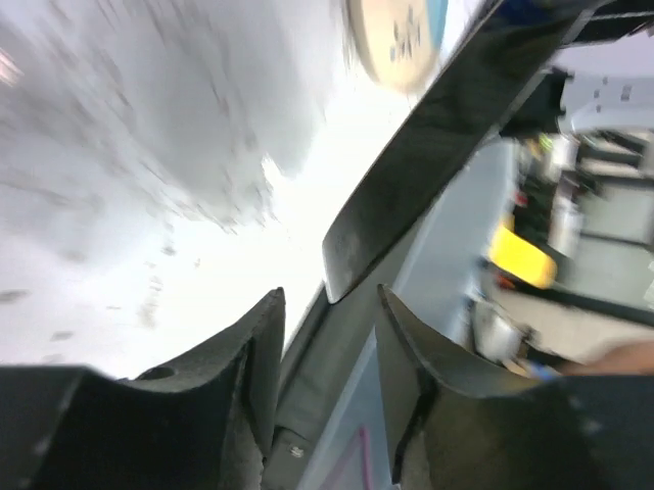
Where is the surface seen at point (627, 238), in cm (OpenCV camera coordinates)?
(265.9, -7.4, 357.0)

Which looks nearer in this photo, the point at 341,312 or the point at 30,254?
the point at 30,254

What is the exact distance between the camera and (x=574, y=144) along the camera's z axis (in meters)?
1.365

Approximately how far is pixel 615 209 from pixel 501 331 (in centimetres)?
356.5

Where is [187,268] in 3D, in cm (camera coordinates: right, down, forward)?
(-9.5, 1.5, 26.2)

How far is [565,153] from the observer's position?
1.361m

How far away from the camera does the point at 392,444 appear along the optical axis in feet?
0.343

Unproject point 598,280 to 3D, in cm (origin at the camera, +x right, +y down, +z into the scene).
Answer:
(235.9, 30.0, 352.5)

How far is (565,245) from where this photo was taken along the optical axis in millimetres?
3269

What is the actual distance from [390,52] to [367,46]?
4.8 cm

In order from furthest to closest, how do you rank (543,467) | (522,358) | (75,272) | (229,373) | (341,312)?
(522,358), (341,312), (75,272), (229,373), (543,467)

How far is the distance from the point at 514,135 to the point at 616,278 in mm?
3687

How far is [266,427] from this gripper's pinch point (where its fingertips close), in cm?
5.3

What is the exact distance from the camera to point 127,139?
213mm

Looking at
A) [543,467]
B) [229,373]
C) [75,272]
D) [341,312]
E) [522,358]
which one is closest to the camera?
[543,467]

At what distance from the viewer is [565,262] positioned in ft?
11.480

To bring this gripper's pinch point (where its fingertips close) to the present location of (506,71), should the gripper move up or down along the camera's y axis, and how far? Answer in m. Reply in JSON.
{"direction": "up", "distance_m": 0.076}

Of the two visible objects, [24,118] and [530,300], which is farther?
[530,300]

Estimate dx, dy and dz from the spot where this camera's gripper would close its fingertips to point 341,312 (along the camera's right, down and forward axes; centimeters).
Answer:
(1.2, 5.4, 29.3)

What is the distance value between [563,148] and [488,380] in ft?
4.993

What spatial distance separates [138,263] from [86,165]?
0.203 feet

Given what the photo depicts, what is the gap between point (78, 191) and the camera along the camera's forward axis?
198 millimetres

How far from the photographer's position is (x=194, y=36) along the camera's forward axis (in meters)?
0.233

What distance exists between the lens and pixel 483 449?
0.051 metres

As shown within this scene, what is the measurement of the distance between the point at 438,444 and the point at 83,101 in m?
0.214

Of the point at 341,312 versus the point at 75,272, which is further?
the point at 341,312

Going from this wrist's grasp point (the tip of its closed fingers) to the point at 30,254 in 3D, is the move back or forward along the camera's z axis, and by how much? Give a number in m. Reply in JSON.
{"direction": "forward", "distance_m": 0.037}
